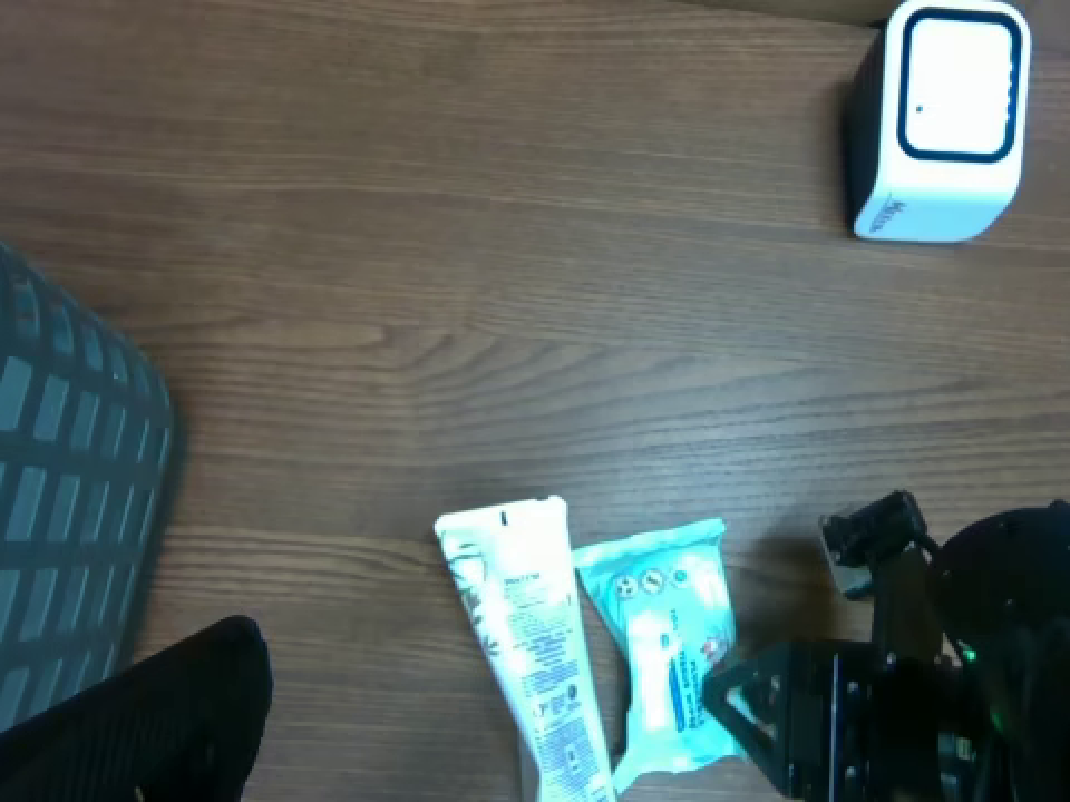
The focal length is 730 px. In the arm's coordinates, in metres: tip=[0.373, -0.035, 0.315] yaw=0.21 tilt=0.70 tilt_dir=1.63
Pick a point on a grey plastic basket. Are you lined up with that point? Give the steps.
Grey plastic basket: pixel (50, 433)
Where the gripper would land if lowered straight down: (564, 597)
Error right in the image ~ -0.196 m
Error up in the image ~ 0.060 m
Image right, in the arm's axes = (cos(yaw), sin(yaw)) = (cos(0.21), sin(0.21)) = (0.978, 0.208)
Image up, in the arm's axes = (-sin(yaw), cos(yaw)) = (-0.208, 0.978)
Move = error right * image right + error up * image up = -0.196 * (0.978, 0.208) + 0.060 * (-0.208, 0.978) = (-0.204, 0.018) m
New position = tip + move = (0.373, -0.035) + (-0.204, 0.018) = (0.169, -0.017) m
Distance to move = sqrt((-0.204)**2 + 0.018**2) = 0.205 m
Lined up (within 0.02 m)? 0.205 >= 0.02, so no
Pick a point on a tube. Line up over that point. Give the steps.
Tube: pixel (502, 542)
Where the gripper would land if lowered straight down: (564, 597)
Error right in the image ~ -0.034 m
Error up in the image ~ 0.028 m
Image right, in the arm's axes = (cos(yaw), sin(yaw)) = (cos(0.21), sin(0.21)) = (0.978, 0.208)
Image up, in the arm's axes = (-sin(yaw), cos(yaw)) = (-0.208, 0.978)
Move = error right * image right + error up * image up = -0.034 * (0.978, 0.208) + 0.028 * (-0.208, 0.978) = (-0.039, 0.020) m
New position = tip + move = (0.373, -0.035) + (-0.039, 0.020) = (0.334, -0.015) m
Distance to move = sqrt((-0.039)**2 + 0.020**2) = 0.044 m
Lined up already (within 0.02 m)? 0.044 >= 0.02, so no
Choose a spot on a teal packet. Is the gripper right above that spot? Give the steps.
Teal packet: pixel (649, 575)
Where the gripper would land if lowered straight down: (564, 597)
Error right in the image ~ 0.045 m
Error up in the image ~ 0.012 m
Image right, in the arm's axes = (cos(yaw), sin(yaw)) = (cos(0.21), sin(0.21)) = (0.978, 0.208)
Image up, in the arm's axes = (-sin(yaw), cos(yaw)) = (-0.208, 0.978)
Move = error right * image right + error up * image up = 0.045 * (0.978, 0.208) + 0.012 * (-0.208, 0.978) = (0.042, 0.021) m
New position = tip + move = (0.373, -0.035) + (0.042, 0.021) = (0.415, -0.014) m
Distance to move = sqrt(0.042**2 + 0.021**2) = 0.047 m
Lined up (within 0.02 m)? 0.047 >= 0.02, so no
